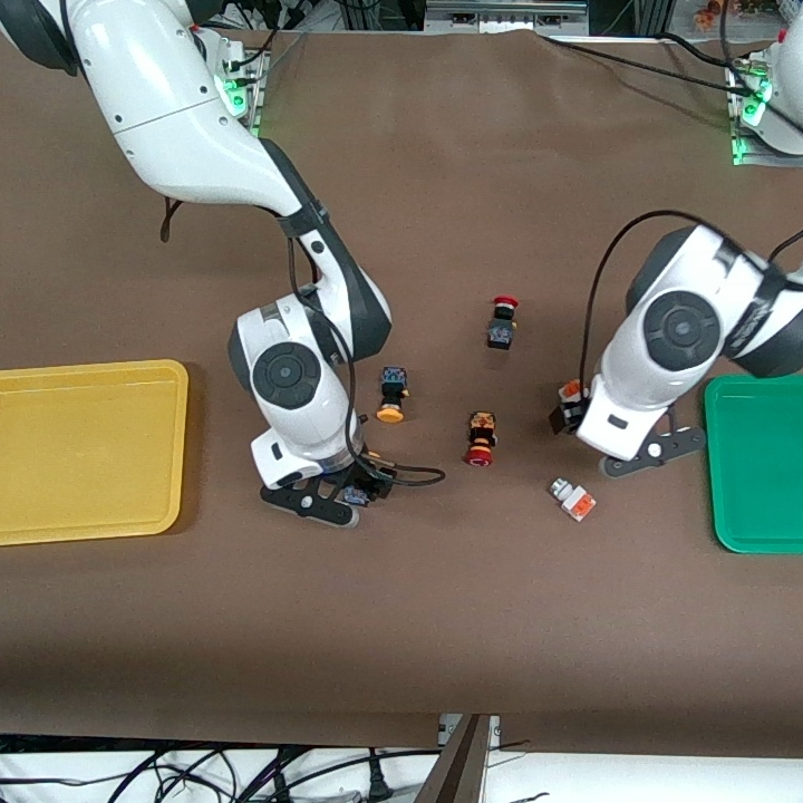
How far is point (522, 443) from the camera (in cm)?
108.8
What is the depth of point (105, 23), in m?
0.630
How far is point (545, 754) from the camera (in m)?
0.952
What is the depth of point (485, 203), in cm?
121.4
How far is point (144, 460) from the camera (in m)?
1.077
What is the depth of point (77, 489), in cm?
106.1
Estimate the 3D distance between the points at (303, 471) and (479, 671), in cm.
37.5
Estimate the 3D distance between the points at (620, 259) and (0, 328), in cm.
99.3
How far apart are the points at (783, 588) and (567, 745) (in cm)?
36.9
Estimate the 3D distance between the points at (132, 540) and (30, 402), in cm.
28.1
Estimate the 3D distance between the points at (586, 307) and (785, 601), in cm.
52.2
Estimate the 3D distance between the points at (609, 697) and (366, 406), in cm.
53.8
